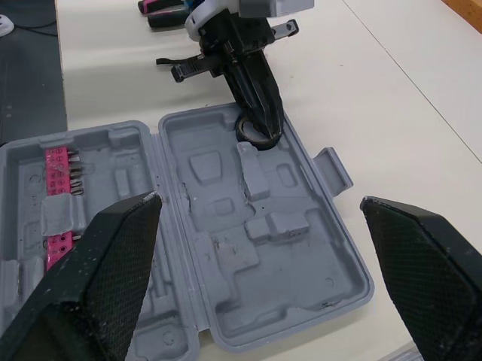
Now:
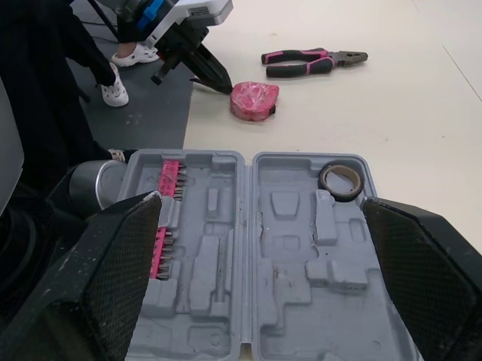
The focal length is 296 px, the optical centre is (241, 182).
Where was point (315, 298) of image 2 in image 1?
[262, 256]
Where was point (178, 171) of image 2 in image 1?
[69, 159]
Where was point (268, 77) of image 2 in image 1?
[153, 28]
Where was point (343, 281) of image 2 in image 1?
[286, 231]
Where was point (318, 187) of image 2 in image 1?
[238, 140]
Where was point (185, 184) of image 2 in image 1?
[83, 173]
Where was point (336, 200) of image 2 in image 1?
[259, 149]
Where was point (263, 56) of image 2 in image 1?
[140, 3]
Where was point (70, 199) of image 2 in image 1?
out of view
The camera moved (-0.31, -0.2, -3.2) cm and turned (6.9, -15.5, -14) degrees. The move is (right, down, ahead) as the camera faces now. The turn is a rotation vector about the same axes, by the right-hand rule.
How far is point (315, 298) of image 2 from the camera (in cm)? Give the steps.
In image 1: (262, 256)
Lens distortion: small
With the camera's turn undone = (262, 256) rotated by (-6.9, 15.5, 14) degrees = (322, 313)
Parallax in y = 313 - 298 = 15 px
Pixels from centre = 313 - 182 = 131 px
Depth = (focal length * move down - pixels from centre * move ahead) / parallax = (296 * (-0.2) - 131 * (-3.2)) / 15 = (-59.2 - (-419.2)) / 15 = 360 / 15 = 24.0 cm
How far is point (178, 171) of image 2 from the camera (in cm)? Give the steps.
In image 1: (69, 159)
Lens distortion: small
With the camera's turn undone = (69, 159) rotated by (-6.9, 15.5, 14) degrees = (169, 168)
Parallax in x = 169 - 178 = -9 px, too small to triangulate
Depth by eye ~ 30.6 cm
